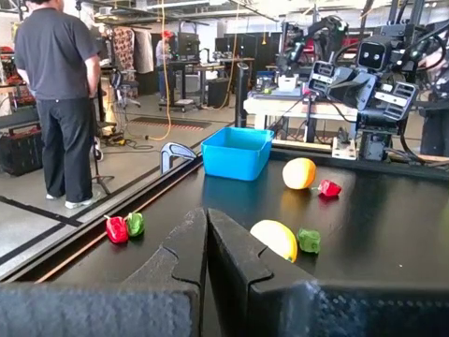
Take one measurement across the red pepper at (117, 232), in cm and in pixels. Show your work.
True size ≈ 3.6 cm
Edges: (115, 217), (119, 244)
Apparent size = √((119 - 115)² + (244 - 217)²) = 27 px
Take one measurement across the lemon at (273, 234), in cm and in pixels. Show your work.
True size ≈ 5.1 cm
Edges: (258, 223), (296, 251)
Apparent size = √((296 - 258)² + (251 - 223)²) = 47 px
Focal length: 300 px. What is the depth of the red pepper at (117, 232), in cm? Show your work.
Distance = focal length · true size / apparent size = 300 · 3.6 / 27 = 40.0 cm
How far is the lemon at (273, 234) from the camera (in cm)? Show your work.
Distance = focal length · true size / apparent size = 300 · 5.1 / 47 = 32.6 cm
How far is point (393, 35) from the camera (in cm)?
52.0
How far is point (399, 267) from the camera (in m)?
0.344
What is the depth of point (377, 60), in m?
0.498
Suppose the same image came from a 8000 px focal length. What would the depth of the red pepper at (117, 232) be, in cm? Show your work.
Distance = focal length · true size / apparent size = 8000 · 3.6 / 27 = 1066.7 cm
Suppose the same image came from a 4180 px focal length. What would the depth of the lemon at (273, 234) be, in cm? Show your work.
Distance = focal length · true size / apparent size = 4180 · 5.1 / 47 = 453.6 cm
